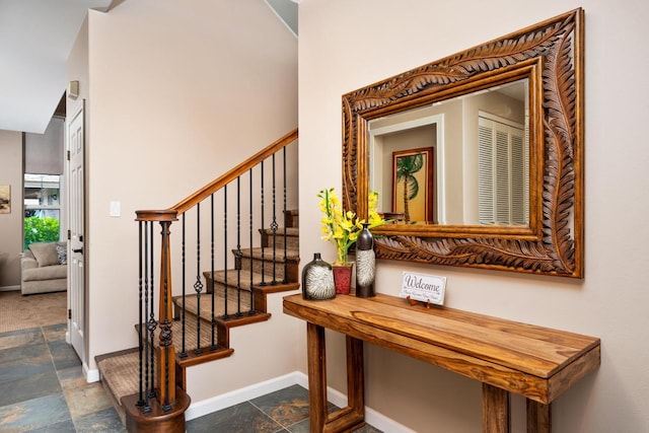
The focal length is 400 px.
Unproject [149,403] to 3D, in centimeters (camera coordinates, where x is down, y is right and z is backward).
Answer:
(99, -93, -212)

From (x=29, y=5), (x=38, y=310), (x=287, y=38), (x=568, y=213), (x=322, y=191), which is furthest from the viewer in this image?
(x=38, y=310)

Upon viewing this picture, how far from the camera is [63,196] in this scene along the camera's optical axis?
22.5 ft

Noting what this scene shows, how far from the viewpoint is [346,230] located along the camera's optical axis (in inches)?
81.7

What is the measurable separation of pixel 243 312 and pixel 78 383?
4.35 feet

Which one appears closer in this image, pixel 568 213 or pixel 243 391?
pixel 568 213

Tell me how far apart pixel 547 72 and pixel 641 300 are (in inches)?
32.1

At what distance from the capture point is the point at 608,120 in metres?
1.30

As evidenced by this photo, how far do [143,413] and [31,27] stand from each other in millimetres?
2966

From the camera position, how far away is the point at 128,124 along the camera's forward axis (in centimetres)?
302

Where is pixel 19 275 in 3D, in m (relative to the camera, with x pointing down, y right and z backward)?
(0.94, -4.87, -6.36)

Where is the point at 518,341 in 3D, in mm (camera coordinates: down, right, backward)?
(407, 634, -1299)

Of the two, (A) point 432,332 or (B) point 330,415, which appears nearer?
(A) point 432,332

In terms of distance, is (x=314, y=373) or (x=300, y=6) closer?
(x=314, y=373)

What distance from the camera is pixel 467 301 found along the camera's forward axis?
1.72 m

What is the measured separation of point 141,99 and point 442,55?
92.5 inches

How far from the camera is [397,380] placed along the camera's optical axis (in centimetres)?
205

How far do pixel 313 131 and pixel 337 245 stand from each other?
0.81 m

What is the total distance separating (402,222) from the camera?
1.96 meters

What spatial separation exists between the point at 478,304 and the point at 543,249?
0.38 m

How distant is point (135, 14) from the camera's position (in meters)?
3.04

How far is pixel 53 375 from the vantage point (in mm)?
2953

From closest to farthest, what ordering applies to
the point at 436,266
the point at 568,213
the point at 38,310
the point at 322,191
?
the point at 568,213 → the point at 436,266 → the point at 322,191 → the point at 38,310
